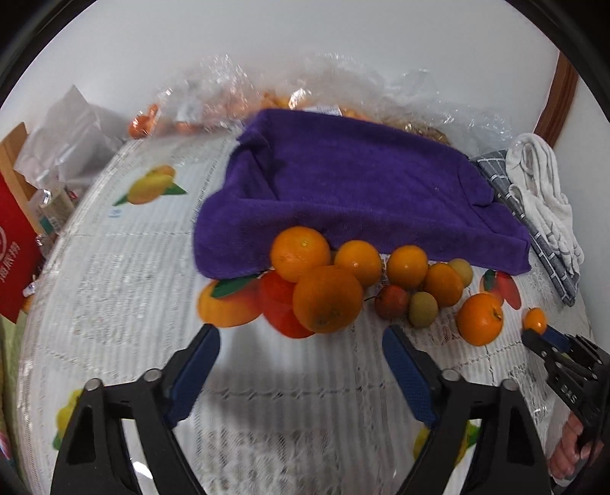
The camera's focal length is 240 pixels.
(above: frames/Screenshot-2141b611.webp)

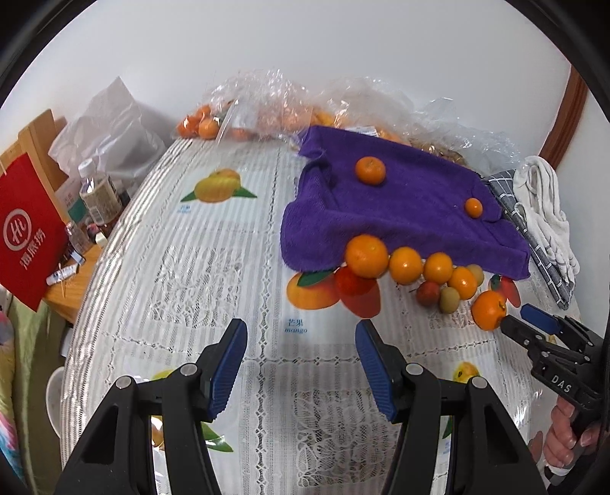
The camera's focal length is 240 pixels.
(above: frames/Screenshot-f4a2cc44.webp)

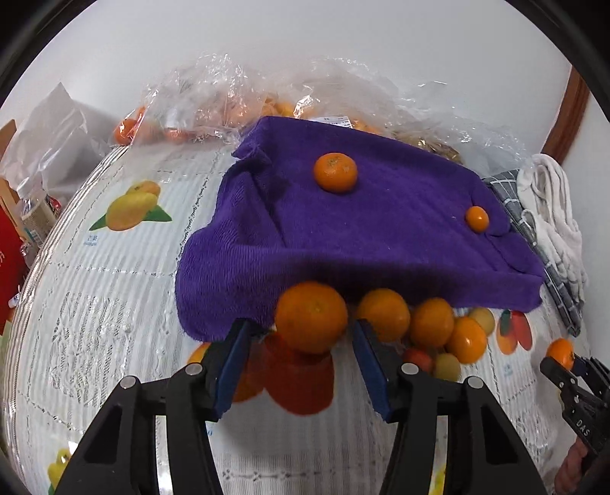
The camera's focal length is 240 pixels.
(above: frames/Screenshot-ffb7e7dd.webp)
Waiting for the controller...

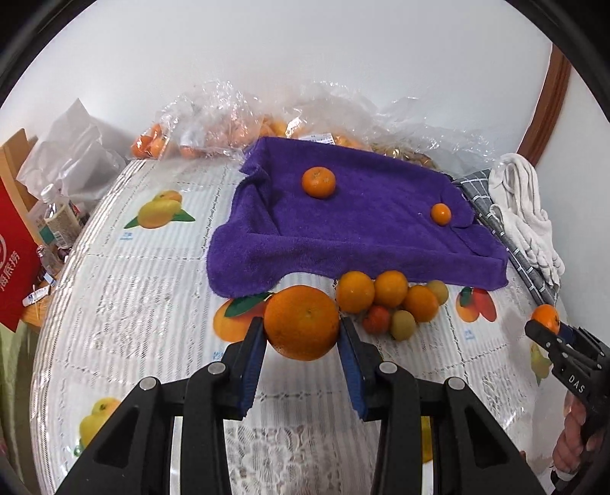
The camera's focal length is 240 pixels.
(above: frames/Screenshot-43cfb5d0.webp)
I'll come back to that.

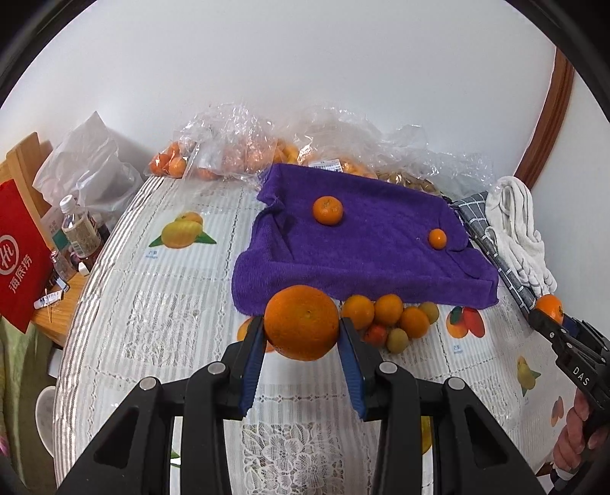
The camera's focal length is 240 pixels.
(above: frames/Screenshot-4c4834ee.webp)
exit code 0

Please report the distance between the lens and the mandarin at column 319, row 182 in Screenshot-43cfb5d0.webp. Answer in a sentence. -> Along the camera's viewing axis, the mandarin at column 319, row 182 in Screenshot-43cfb5d0.webp is 259mm out.
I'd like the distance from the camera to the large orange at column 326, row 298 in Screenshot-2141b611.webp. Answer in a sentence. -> The distance from the camera to the large orange at column 326, row 298 in Screenshot-2141b611.webp is 123mm.
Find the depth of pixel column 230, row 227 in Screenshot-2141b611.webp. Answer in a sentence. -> The camera depth at pixel column 230, row 227 in Screenshot-2141b611.webp is 143mm.
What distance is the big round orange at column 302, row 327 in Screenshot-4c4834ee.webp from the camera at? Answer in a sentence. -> The camera is separated from the big round orange at column 302, row 327 in Screenshot-4c4834ee.webp by 107mm.
